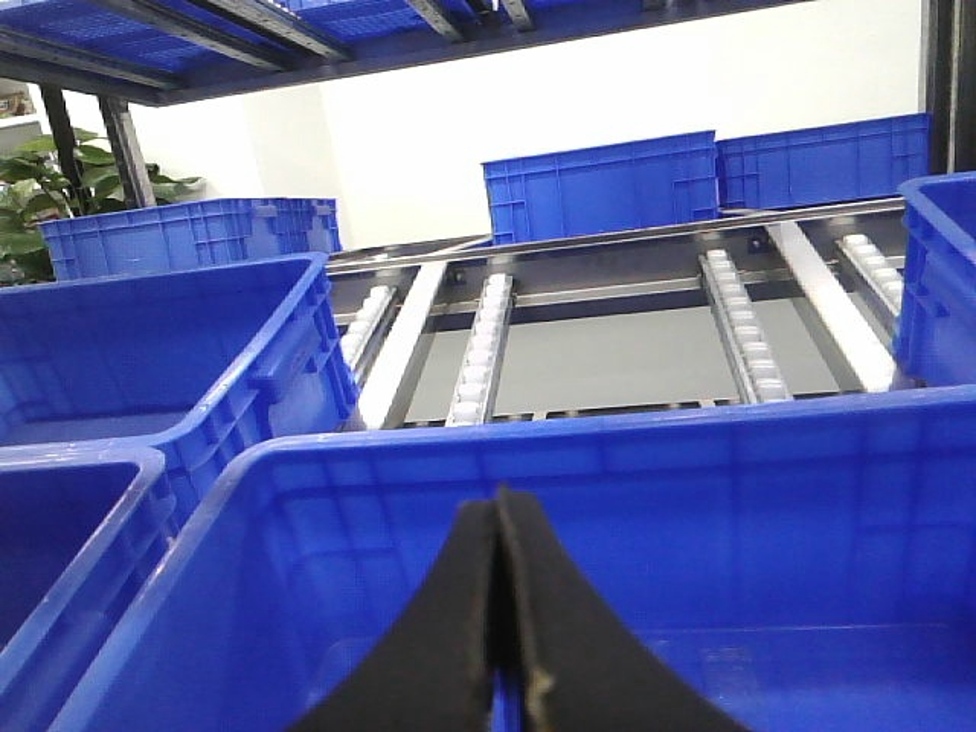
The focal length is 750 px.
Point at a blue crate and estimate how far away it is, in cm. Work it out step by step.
Position in the image: (642, 183)
Edges: (489, 204), (715, 174)
Size in pixels = sqrt((715 - 489)^2 + (204 - 174)^2) = 228 px
Physical size: about 42.4 cm
Distance from the camera = focal length * physical size / size in pixels = 750 * 42.4 / 228 = 139.5 cm
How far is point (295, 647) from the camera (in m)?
0.471
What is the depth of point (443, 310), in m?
1.054
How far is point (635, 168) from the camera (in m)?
1.413
